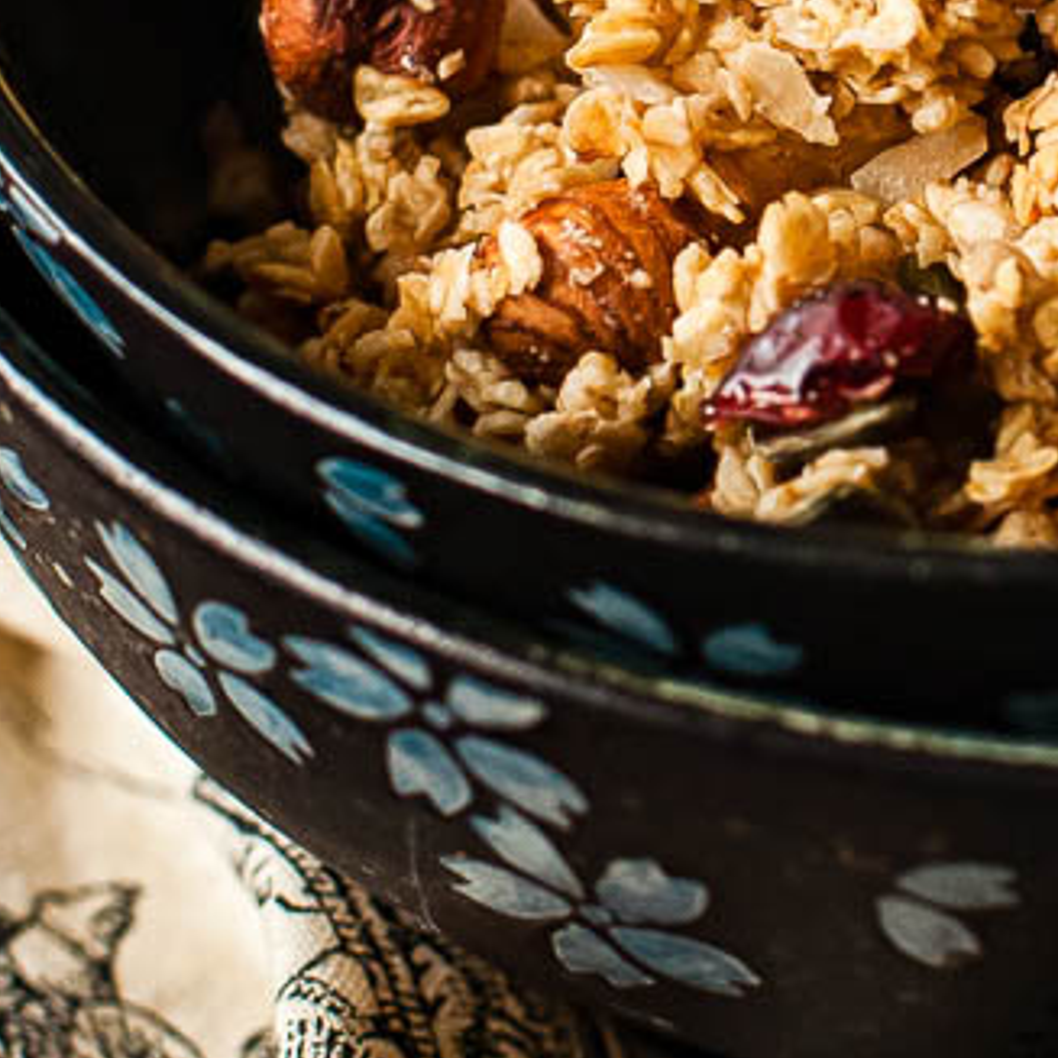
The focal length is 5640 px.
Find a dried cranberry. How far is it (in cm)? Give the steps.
Position in the image: (839, 357)
Opposite edges: (713, 399), (962, 318)
Size in the image = √((962 - 713)² + (399 - 318)²) = 262 px
True size ≈ 1.4 cm
Depth = focal length × true size / size in the image = 5640 × 1.4 / 262 = 30.1 cm
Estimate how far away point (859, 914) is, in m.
0.289
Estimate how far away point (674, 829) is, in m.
0.286
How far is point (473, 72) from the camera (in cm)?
32.1
